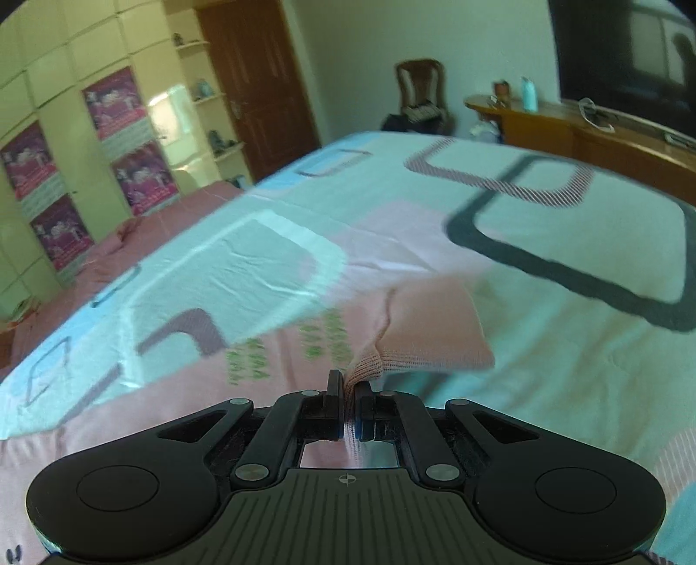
What depth would a depth sensor at the camera report for the wooden sideboard at column 587, row 131? Give it in metres.
Answer:
0.850 metres
depth of the door at column 261, row 87
Give it in metres.
Answer:
2.432 metres
distance from the bed sheet at column 544, row 370 to the chair at column 420, row 91? Give it in metres.
Answer:
2.206 metres
Compare the depth of the bed sheet at column 544, row 370 and the chair at column 420, row 91. Which is farther?
Answer:
the chair
Compute the depth of the surface at column 208, row 158 in camera coordinates. Give it in metres.
Answer:
2.079 metres
